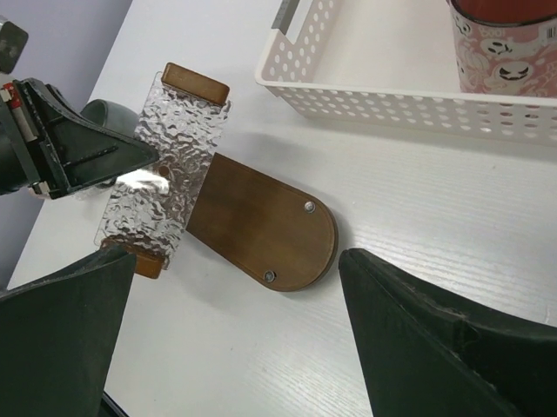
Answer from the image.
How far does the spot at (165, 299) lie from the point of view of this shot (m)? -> 0.463
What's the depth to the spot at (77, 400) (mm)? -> 95
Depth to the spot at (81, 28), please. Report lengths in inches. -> 28.1
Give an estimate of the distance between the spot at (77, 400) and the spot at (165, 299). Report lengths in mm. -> 384
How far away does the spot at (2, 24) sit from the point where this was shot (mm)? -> 276
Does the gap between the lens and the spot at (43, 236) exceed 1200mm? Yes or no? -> no
